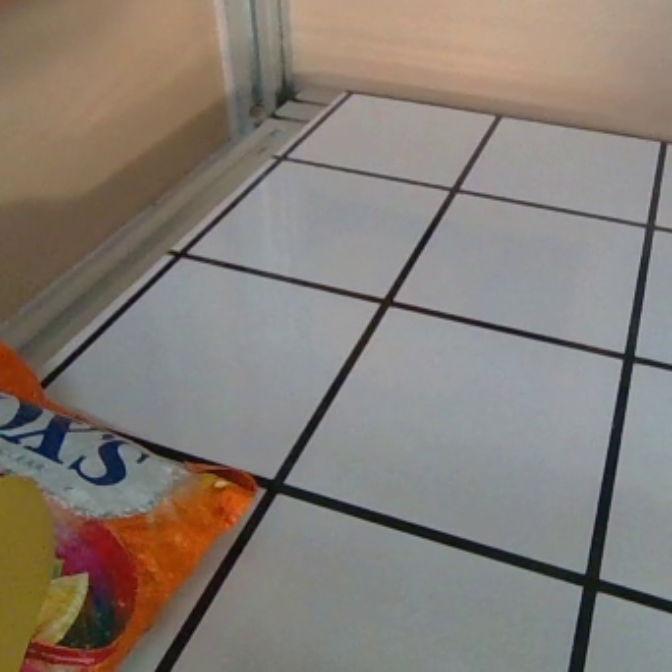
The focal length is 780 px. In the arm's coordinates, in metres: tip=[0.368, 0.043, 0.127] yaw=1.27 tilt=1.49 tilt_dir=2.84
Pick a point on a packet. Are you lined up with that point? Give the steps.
Packet: at (67, 464)
Spot straight below the gripper: below the picture
Gap right in the picture ≈ -0.094 m
Gap up in the picture ≈ 0.083 m
Picture right, in the arm's axes = (cos(yaw), sin(yaw)) = (cos(1.27), sin(1.27)) = (0.296, 0.955)
Picture up, in the arm's axes = (-sin(yaw), cos(yaw)) = (-0.955, 0.296)
Move = gap right · picture right + gap up · picture up = -0.094 · (0.296, 0.955) + 0.083 · (-0.955, 0.296) = (-0.107, -0.065) m
New position = tip + move = (0.368, 0.043) + (-0.107, -0.065) = (0.261, -0.022) m
Length of the move = √((-0.107)² + (-0.065)²) = 0.125 m
Lined up (within 0.02 m)? 0.125 ≥ 0.02, so no
